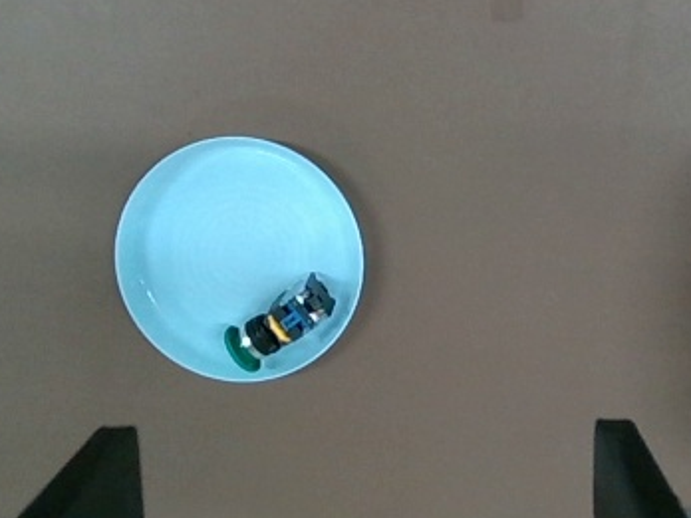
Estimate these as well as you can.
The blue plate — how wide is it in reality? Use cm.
18.4
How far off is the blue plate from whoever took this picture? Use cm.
57.5
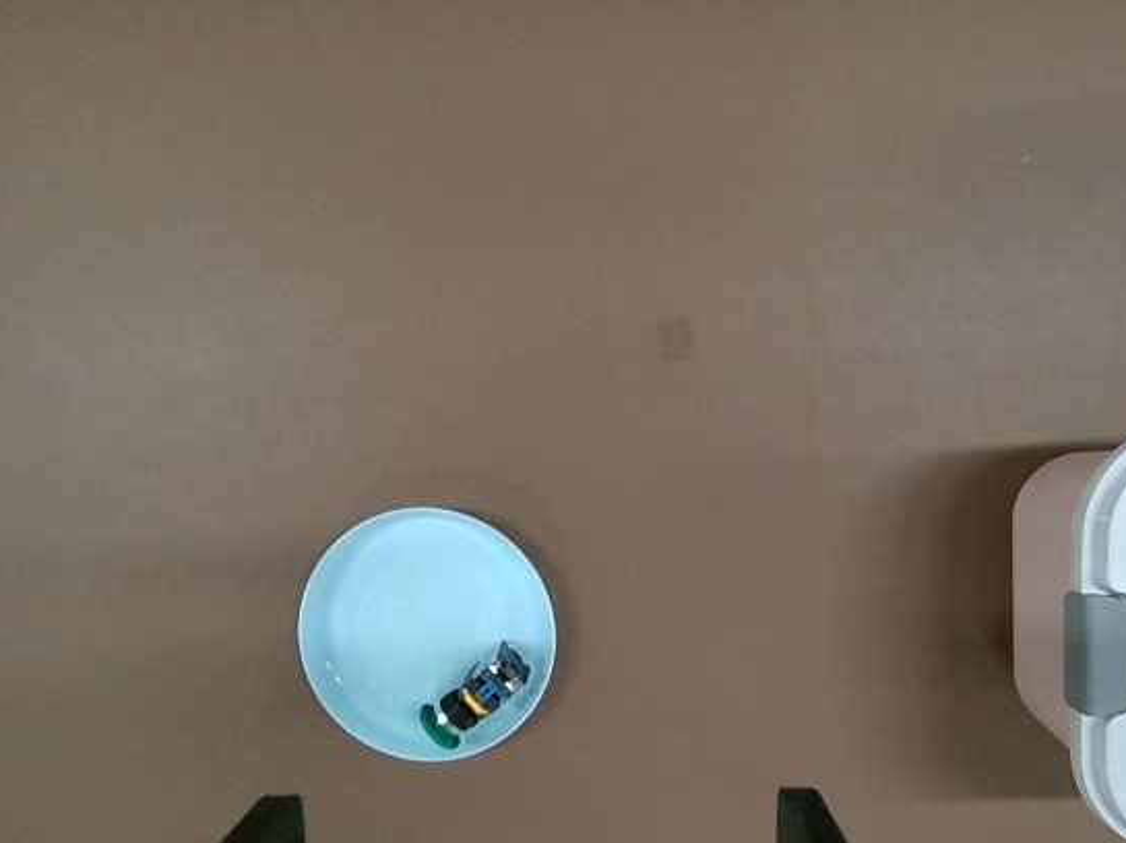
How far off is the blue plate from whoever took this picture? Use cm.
57.8
